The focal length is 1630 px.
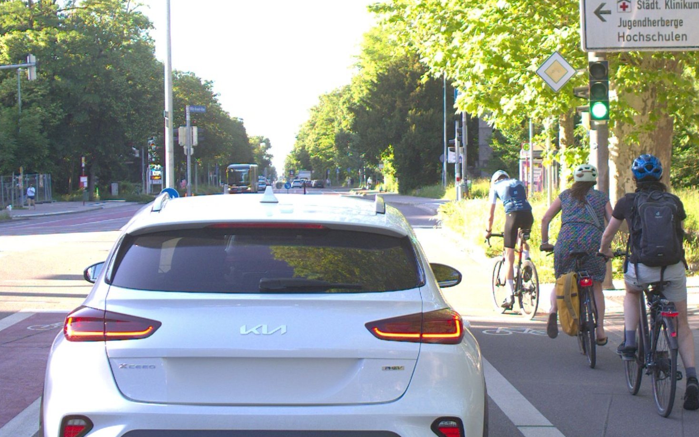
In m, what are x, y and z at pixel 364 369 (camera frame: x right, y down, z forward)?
(0.06, 0.56, 6.08)

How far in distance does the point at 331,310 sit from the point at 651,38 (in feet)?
55.2

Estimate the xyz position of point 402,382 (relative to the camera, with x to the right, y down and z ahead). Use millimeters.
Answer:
(199, 611, 6110)

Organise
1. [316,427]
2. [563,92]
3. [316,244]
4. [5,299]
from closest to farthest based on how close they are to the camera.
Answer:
[316,427] < [316,244] < [5,299] < [563,92]

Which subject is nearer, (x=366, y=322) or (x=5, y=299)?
(x=366, y=322)

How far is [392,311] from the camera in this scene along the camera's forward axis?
20.3ft

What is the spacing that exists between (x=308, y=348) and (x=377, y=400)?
1.05ft

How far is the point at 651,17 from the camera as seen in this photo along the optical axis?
22.1 meters

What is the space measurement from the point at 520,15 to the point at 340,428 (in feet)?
62.8

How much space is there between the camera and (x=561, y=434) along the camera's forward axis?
1022 centimetres

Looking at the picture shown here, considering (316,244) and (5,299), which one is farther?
(5,299)

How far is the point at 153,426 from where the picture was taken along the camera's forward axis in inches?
239

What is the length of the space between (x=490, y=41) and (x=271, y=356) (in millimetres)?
18034

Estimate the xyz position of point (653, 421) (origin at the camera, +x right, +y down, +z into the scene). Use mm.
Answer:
(2029, 1341, 10871)

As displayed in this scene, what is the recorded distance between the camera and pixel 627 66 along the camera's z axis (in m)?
24.1

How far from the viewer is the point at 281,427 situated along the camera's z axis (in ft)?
19.7

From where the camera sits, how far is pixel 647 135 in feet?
80.2

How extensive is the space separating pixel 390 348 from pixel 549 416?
5.06 meters

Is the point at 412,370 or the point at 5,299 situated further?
the point at 5,299

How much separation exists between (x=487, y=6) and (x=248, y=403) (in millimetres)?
21627

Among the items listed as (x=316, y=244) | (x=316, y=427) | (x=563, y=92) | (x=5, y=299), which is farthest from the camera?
(x=563, y=92)

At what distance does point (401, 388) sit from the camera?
6.13m

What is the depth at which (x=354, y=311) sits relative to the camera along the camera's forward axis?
20.0 feet
